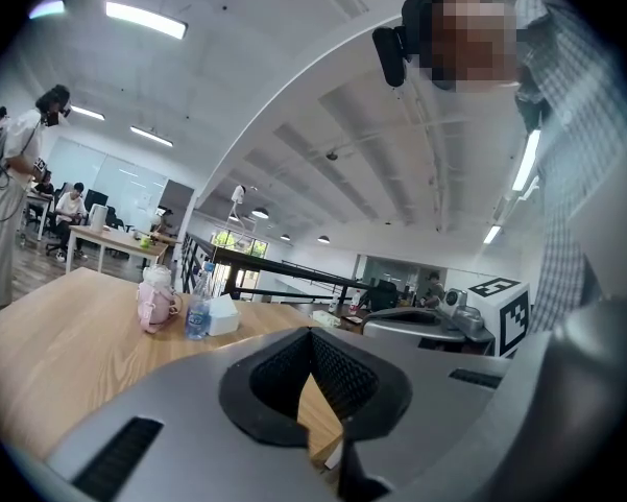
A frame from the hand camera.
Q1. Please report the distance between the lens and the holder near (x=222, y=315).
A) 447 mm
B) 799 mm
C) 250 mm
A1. A)

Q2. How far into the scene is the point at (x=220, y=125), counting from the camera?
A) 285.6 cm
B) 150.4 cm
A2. A)

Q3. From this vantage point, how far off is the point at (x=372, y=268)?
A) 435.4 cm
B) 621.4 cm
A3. B)

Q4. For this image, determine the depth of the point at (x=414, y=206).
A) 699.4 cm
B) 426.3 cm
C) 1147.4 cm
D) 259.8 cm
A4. B)

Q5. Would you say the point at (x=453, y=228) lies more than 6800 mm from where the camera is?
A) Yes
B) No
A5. B)

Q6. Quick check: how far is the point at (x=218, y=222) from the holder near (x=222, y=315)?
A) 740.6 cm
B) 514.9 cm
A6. A)

